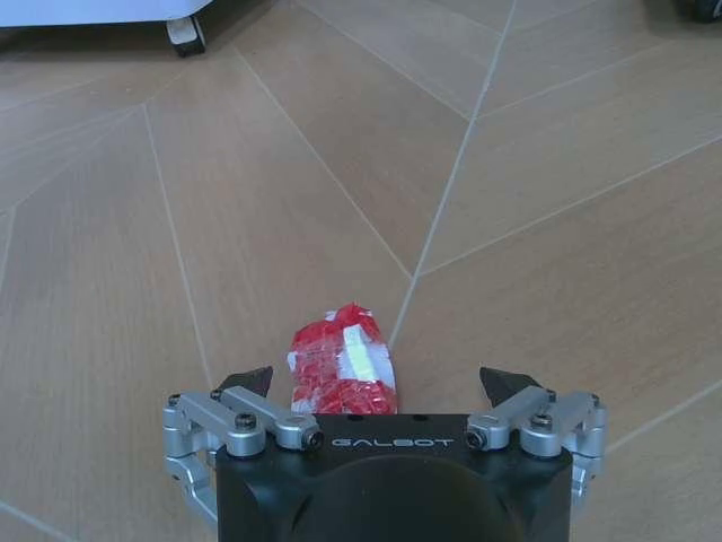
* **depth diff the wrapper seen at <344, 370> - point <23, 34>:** -62.2 cm.
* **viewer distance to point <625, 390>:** 22.1 cm.
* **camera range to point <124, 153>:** 47.0 cm.
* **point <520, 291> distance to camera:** 27.0 cm.
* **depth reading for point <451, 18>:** 57.9 cm.
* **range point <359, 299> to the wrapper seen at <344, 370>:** 7.8 cm.
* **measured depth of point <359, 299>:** 28.6 cm.
